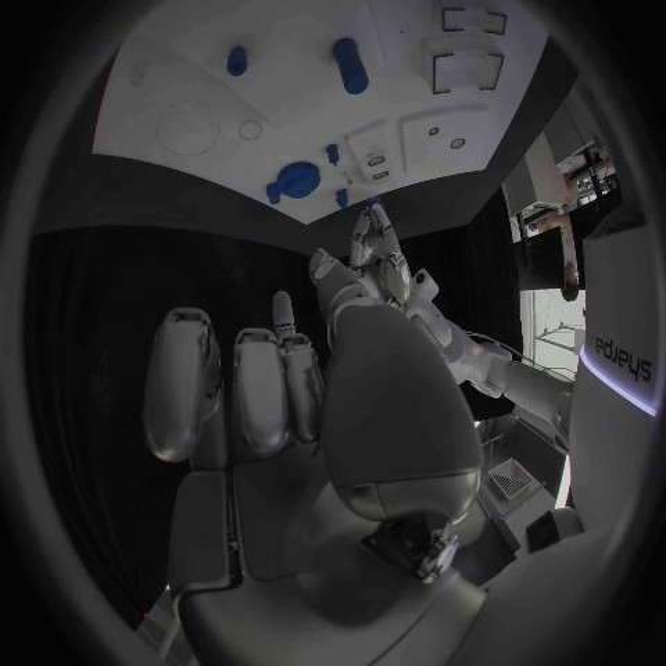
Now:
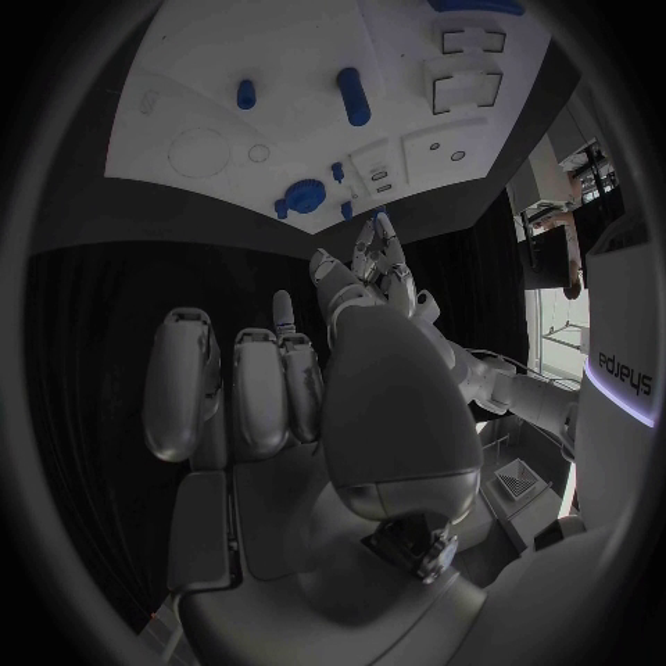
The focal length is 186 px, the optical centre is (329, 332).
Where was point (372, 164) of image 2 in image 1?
[369, 147]
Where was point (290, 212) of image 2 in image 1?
[283, 198]
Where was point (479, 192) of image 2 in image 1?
[477, 185]
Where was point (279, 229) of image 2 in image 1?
[272, 217]
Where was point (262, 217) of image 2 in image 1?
[253, 202]
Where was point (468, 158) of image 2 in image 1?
[467, 147]
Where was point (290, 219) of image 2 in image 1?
[283, 205]
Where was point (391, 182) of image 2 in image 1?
[389, 169]
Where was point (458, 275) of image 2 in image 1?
[453, 273]
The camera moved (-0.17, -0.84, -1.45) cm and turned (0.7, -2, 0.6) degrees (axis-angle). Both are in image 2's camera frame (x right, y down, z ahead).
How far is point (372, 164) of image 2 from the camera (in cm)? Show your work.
In image 1: (369, 147)
Lens distortion: too large to triangulate
Depth by eye ≈ 20.1 cm
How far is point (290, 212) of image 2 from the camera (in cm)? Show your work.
In image 1: (283, 198)
Lens distortion: too large to triangulate
Depth by eye ≈ 29.6 cm
